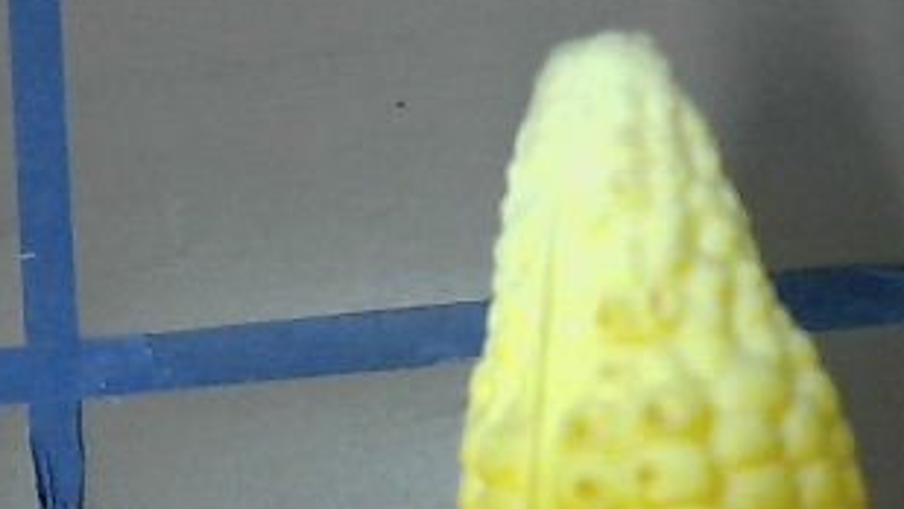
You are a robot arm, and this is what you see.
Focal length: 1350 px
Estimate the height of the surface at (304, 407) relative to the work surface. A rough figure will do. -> 0 centimetres.
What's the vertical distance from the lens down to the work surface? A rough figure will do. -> 22 centimetres.
